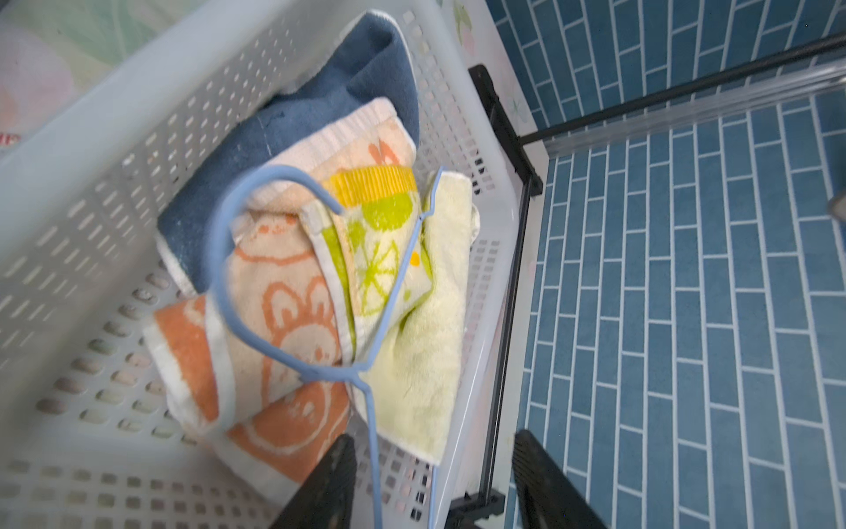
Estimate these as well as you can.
the blue towel seen at (320, 106) vertical alignment error from the gripper axis, hand camera	93 millimetres up
the blue towel seen at (320, 106) left-right offset relative to the gripper	78 millimetres to the left
claw alignment to the basket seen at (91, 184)	108 millimetres to the left / 70 millimetres up
the orange-cream towel seen at (276, 310) offset left or right of the gripper	79 millimetres to the left
distance from fingertips to the pale yellow towel seen at (426, 321)	145 millimetres
